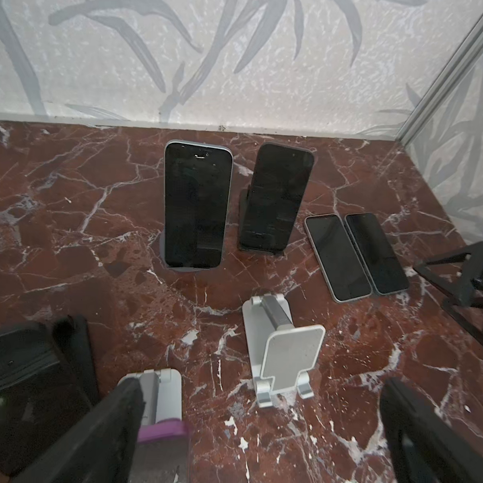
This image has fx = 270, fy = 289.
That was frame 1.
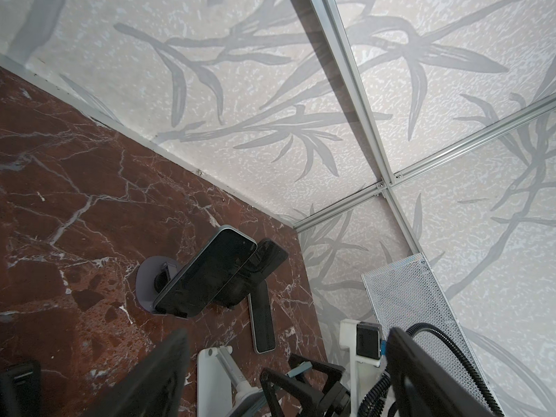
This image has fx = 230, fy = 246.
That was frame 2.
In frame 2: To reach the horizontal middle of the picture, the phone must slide right.
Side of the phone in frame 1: right.
